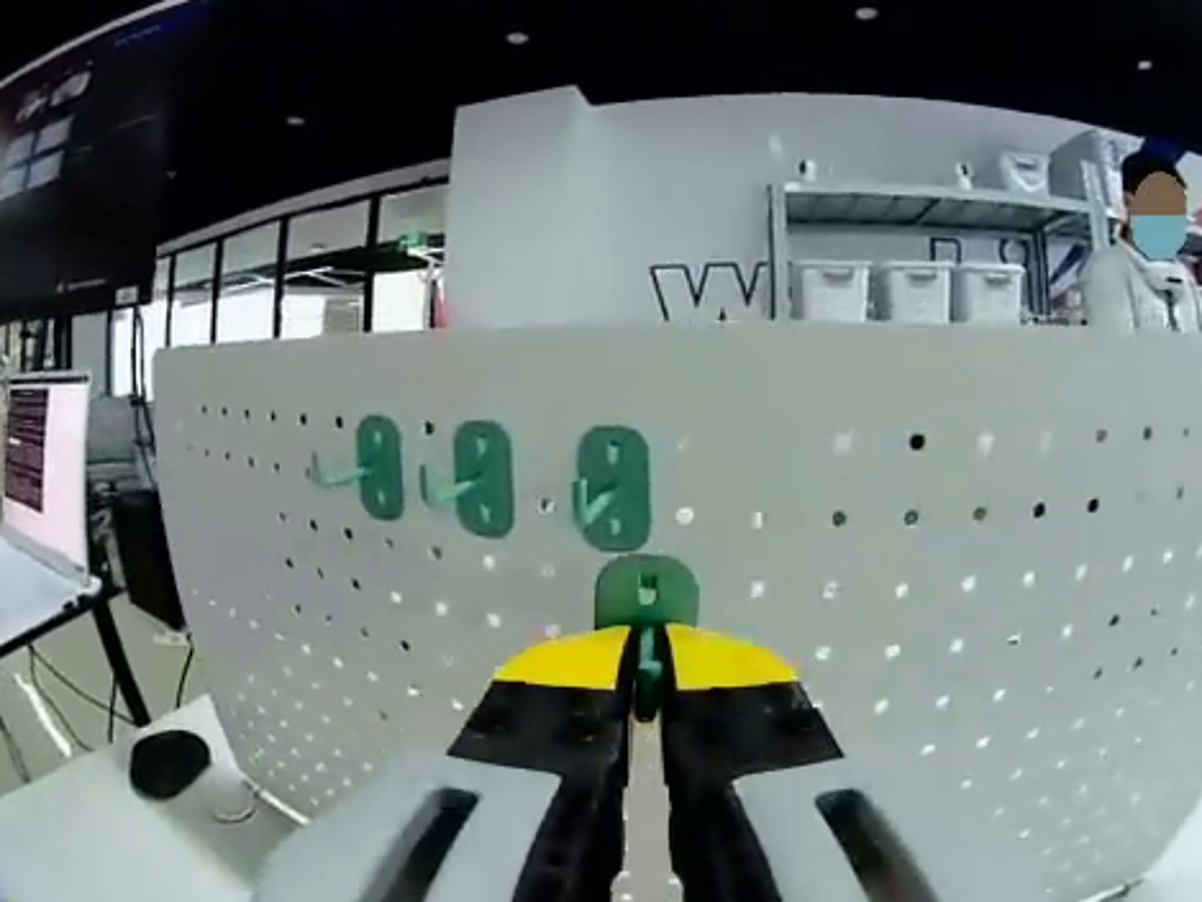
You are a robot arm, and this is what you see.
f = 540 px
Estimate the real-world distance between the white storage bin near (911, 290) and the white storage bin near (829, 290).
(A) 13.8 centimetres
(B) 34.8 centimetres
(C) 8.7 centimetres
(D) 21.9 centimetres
B
